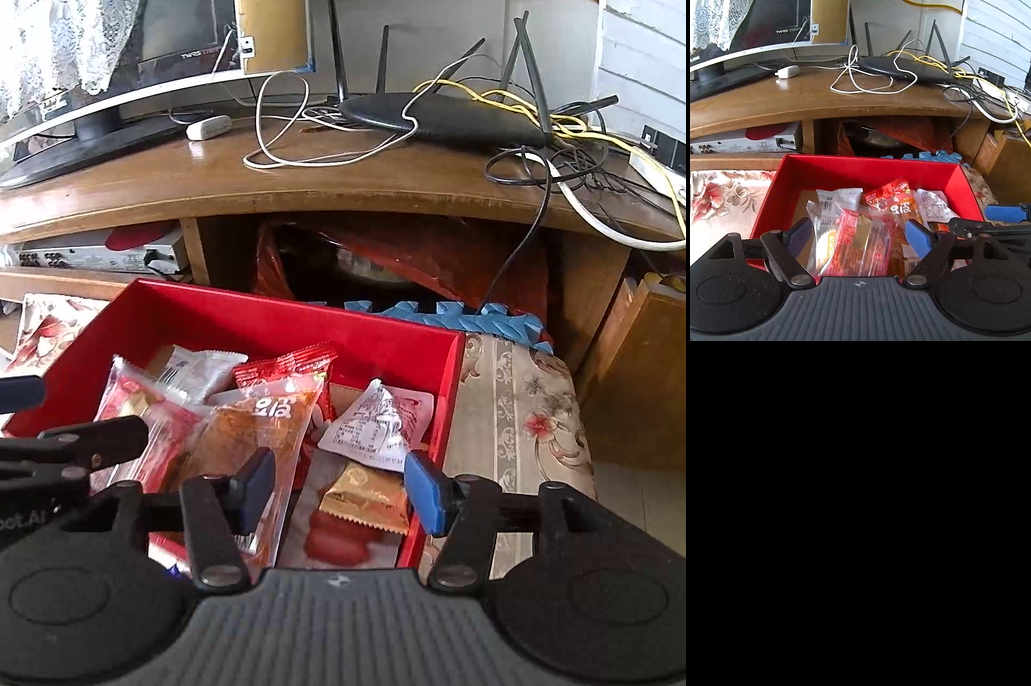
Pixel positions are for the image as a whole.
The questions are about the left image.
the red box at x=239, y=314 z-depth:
30.5 centimeters
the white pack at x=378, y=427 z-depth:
25.1 centimeters
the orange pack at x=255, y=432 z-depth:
23.2 centimeters
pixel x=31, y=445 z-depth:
8.4 centimeters
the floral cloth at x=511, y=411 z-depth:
28.4 centimeters
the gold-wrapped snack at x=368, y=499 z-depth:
21.5 centimeters
